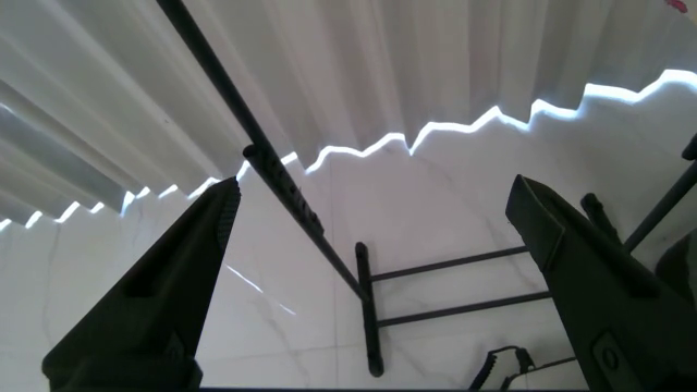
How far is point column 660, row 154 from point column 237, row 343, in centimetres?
144.4 centimetres
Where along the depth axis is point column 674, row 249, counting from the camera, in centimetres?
84.2 centimetres
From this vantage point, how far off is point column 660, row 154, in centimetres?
107.6 centimetres
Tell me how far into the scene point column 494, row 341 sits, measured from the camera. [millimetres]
937 millimetres
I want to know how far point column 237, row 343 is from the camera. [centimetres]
111.5 centimetres
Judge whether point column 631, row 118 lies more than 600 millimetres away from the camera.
Yes
